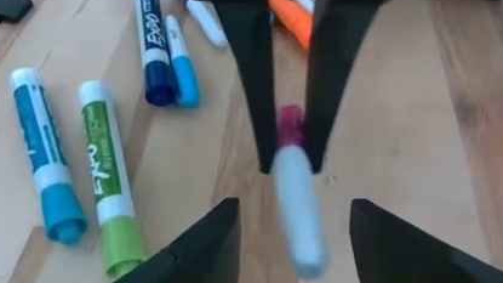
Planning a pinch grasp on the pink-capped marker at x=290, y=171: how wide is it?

1.1 cm

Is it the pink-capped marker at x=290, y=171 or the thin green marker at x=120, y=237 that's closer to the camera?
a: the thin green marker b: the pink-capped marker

b

